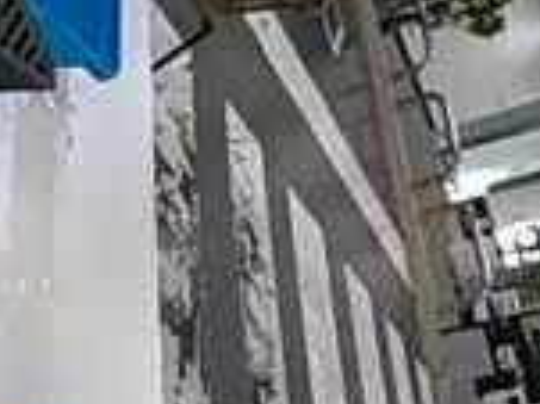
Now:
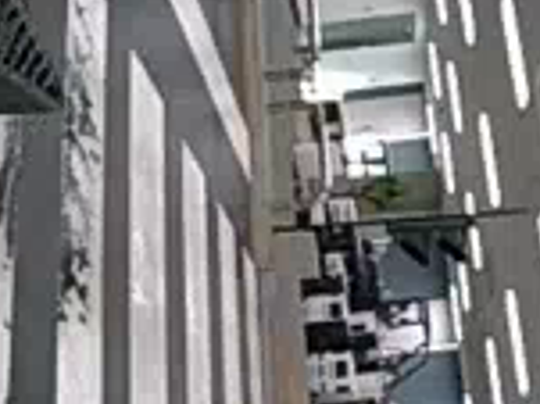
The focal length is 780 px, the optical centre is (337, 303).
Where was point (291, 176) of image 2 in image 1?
[450, 277]
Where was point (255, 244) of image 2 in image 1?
[425, 350]
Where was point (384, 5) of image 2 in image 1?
[515, 97]
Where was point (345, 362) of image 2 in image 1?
out of view
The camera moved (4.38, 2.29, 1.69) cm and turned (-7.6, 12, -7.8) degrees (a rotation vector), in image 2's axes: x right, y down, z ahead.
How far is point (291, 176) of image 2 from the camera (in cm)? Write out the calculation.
Match in image 1: (450, 277)
Lens distortion: small
Corrected for the turn = (450, 277) rotated by (7.6, -12, 7.8) degrees = (296, 178)
Disparity in x = 296 - 291 = 5 px, too small to triangulate
Depth ≈ 863.8 cm
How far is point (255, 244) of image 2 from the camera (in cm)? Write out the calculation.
Match in image 1: (425, 350)
Lens distortion: small
Corrected for the turn = (425, 350) rotated by (7.6, -12, 7.8) degrees = (261, 247)
Disparity in x = 261 - 255 = 6 px, too small to triangulate
Depth ≈ 716.4 cm
